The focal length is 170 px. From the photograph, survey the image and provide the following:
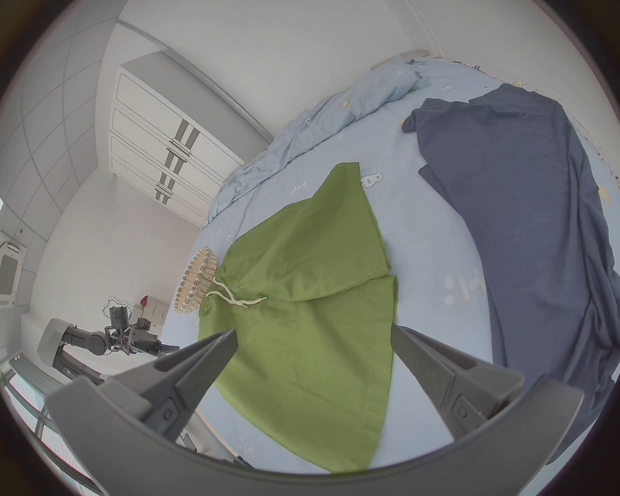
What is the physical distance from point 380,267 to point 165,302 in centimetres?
368.3

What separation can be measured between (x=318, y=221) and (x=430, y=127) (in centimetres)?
29.6

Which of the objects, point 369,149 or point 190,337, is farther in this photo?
point 190,337

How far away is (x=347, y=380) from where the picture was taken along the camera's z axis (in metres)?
0.165

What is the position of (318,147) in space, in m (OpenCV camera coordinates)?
(0.034, -0.358, 0.540)

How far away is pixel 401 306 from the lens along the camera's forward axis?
6.97 inches

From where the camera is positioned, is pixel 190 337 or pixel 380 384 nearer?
pixel 380 384

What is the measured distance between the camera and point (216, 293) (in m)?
0.417

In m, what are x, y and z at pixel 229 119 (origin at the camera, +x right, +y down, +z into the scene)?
(-0.727, -1.164, 1.196)

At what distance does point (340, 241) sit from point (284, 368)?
0.219 metres

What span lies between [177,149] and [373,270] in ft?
6.010

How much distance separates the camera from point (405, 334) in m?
0.072

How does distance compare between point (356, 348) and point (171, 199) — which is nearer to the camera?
point (356, 348)

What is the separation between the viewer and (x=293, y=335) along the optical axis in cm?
24.2

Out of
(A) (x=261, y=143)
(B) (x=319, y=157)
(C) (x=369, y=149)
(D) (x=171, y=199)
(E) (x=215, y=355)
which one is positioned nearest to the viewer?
(E) (x=215, y=355)

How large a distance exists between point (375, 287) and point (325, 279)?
0.228ft

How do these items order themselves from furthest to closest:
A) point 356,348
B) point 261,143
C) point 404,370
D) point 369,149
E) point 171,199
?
point 171,199 → point 261,143 → point 369,149 → point 356,348 → point 404,370

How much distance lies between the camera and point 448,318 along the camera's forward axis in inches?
5.42

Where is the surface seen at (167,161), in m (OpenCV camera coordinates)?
(-1.421, -0.870, 1.242)

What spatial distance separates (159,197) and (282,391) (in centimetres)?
264.5

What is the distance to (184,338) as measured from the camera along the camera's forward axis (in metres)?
0.535

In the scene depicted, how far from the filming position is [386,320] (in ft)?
0.571

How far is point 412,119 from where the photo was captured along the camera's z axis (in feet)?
0.897
